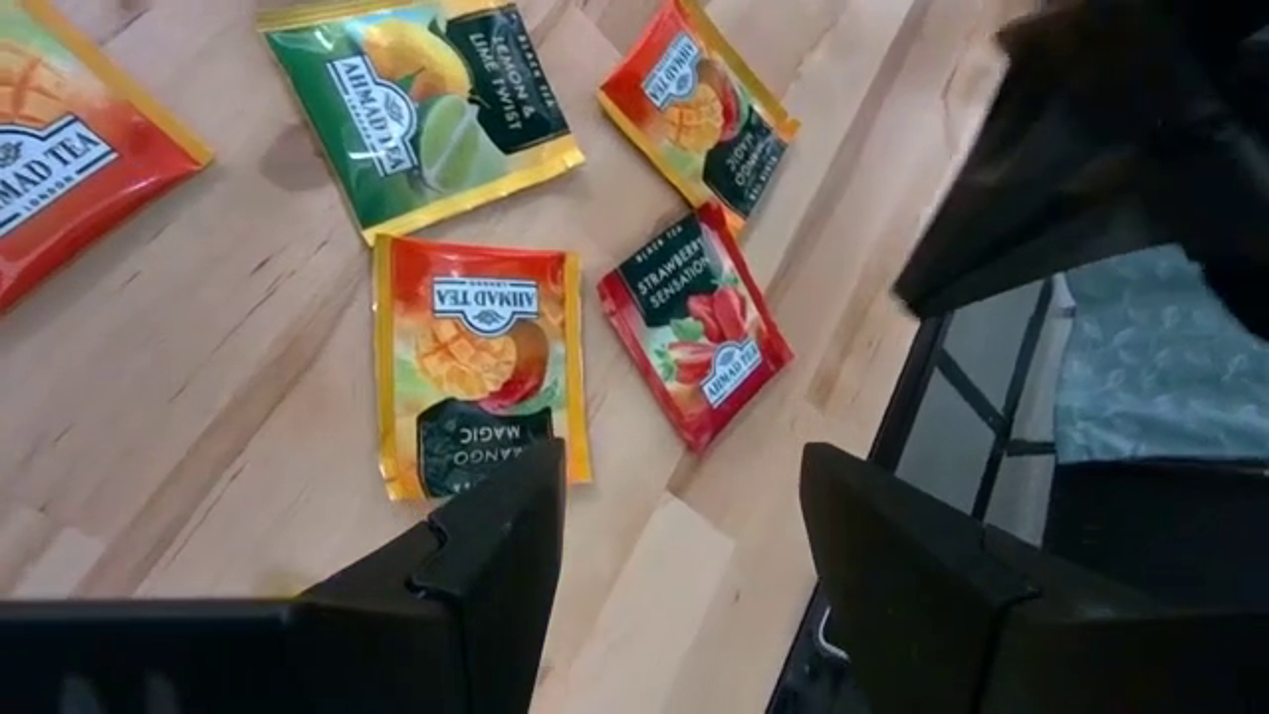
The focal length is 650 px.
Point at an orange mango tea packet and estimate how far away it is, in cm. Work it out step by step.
Pixel: (478, 357)
Endpoints: (473, 245), (484, 460)
Apparent size = √((484 − 473)² + (460 − 245)²) = 215 px
Real size ≈ 6.6 cm
Depth = focal length × real size / apparent size = 650 × 6.6 / 215 = 20.0 cm
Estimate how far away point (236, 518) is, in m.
0.163
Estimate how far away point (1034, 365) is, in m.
2.127
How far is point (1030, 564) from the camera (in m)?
0.065
